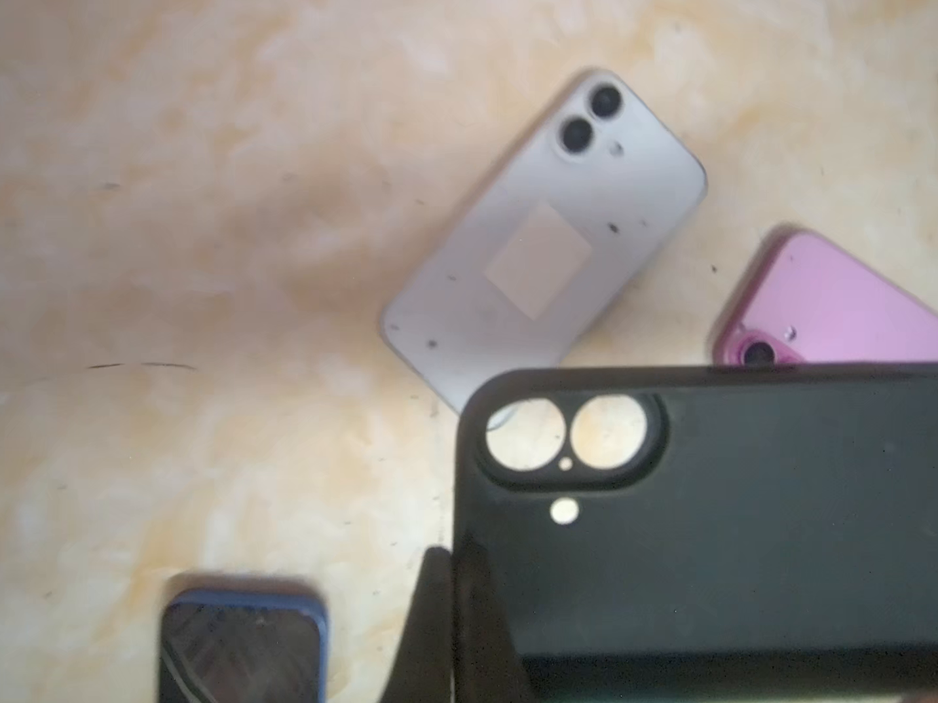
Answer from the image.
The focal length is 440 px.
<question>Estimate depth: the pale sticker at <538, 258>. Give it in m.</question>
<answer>0.192 metres</answer>
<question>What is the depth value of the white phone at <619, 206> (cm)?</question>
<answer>19.1 centimetres</answer>
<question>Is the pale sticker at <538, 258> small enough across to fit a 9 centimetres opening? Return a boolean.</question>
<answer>true</answer>
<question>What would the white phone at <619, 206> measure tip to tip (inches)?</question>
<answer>5.7 inches</answer>
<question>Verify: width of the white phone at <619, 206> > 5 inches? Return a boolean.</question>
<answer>false</answer>
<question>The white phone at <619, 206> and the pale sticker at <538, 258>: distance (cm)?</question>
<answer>4.0 centimetres</answer>
